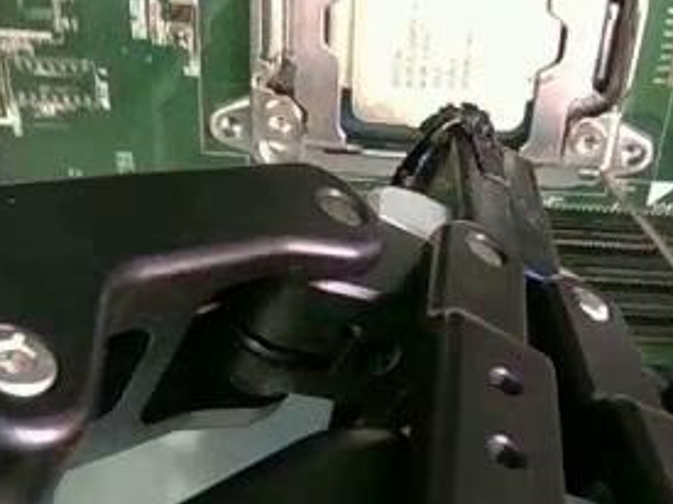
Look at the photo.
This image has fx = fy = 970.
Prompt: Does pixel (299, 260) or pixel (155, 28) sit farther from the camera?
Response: Pixel (155, 28).

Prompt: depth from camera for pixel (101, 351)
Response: Approx. 3.2 inches.

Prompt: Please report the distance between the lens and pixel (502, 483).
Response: Approx. 3.1 inches.

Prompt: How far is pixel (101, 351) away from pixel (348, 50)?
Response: Approx. 5.5 inches.

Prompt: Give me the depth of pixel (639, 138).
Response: Approx. 8.7 inches.

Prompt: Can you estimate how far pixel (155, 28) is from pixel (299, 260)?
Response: Approx. 5.0 inches.

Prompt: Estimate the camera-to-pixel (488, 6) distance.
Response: Approx. 7.9 inches.

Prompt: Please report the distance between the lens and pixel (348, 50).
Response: Approx. 8.2 inches.

